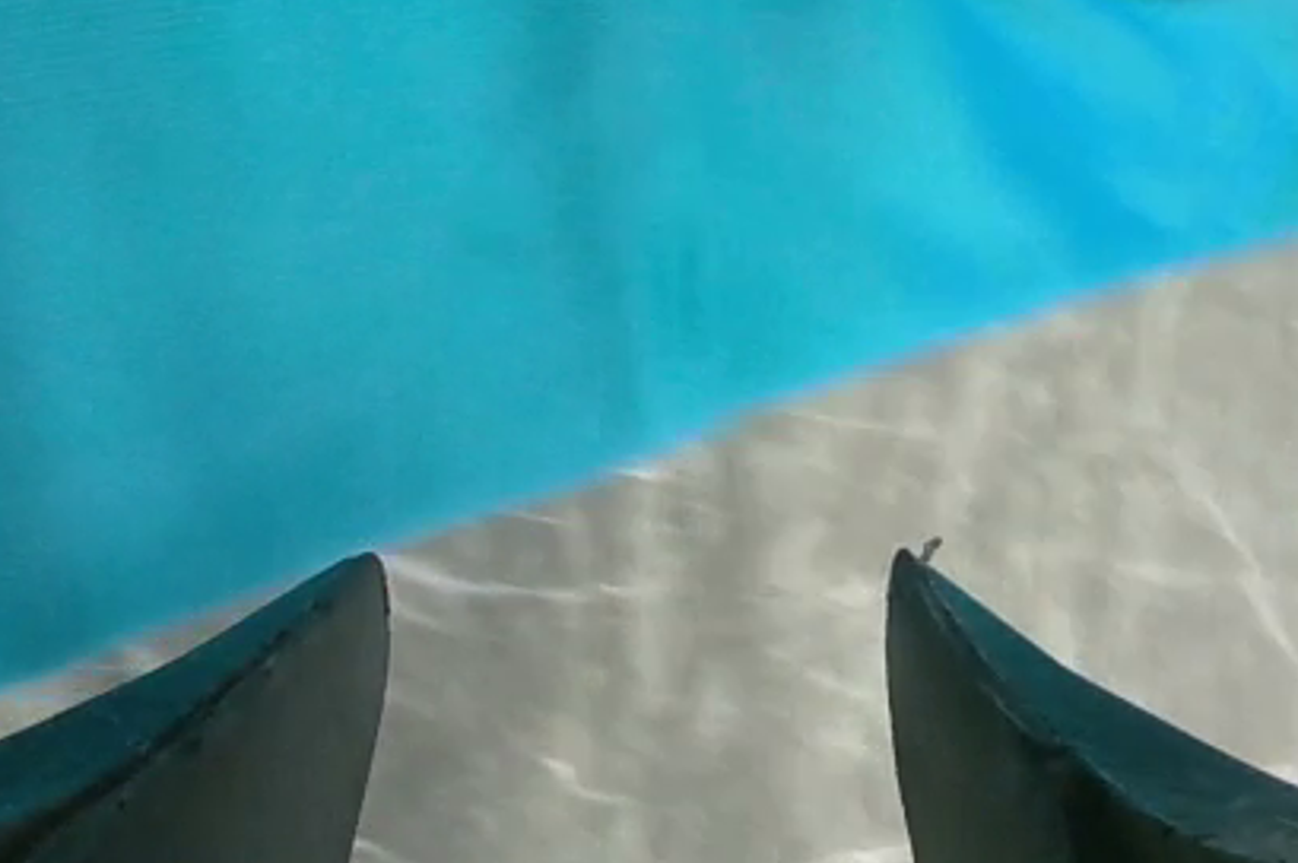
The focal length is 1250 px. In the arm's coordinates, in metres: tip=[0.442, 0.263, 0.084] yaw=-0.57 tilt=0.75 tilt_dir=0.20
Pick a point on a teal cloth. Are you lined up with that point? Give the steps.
Teal cloth: at (239, 131)
Where the gripper would land if lowered straight down: (460, 457)
Offset right in the picture ≈ -0.025 m
Offset up in the picture ≈ 0.050 m
Picture right, in the arm's axes = (cos(yaw), sin(yaw)) = (cos(-0.57), sin(-0.57)) = (0.842, -0.540)
Picture up, in the arm's axes = (-sin(yaw), cos(yaw)) = (0.540, 0.842)
Move = offset right × picture right + offset up × picture up = -0.025 × (0.842, -0.540) + 0.050 × (0.540, 0.842) = (0.006, 0.056) m
Target = tip + move = (0.442, 0.263) + (0.006, 0.056) = (0.448, 0.319) m
Distance to move = √(0.006² + 0.056²) = 0.056 m
Lined up (within 0.02 m)? 0.056 ≥ 0.02, so no
